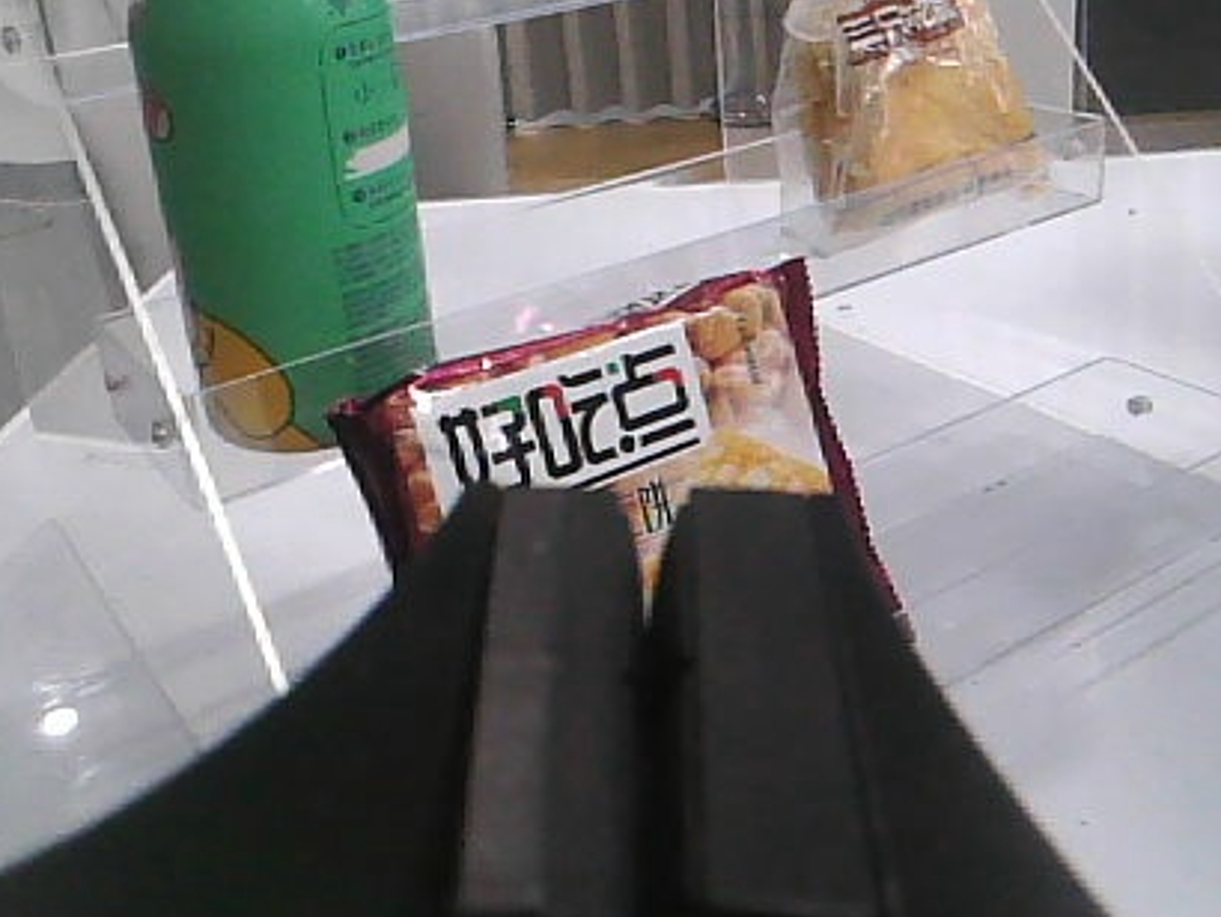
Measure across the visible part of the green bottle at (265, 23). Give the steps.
Actual size: about 6.4 cm
Opposite edges: (133, 48), (385, 2)
Size in pixels = sqrt((385 - 133)^2 + (48 - 2)^2) = 256 px
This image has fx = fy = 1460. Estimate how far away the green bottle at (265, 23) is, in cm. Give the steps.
Distance from the camera = focal length * actual size / size in pixels = 1460 * 6.4 / 256 = 36.5 cm
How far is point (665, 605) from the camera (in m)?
0.101
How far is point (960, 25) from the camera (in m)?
0.505
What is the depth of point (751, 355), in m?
0.405
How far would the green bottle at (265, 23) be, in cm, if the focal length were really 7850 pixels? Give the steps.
Distance from the camera = focal length * actual size / size in pixels = 7850 * 6.4 / 256 = 196.2 cm
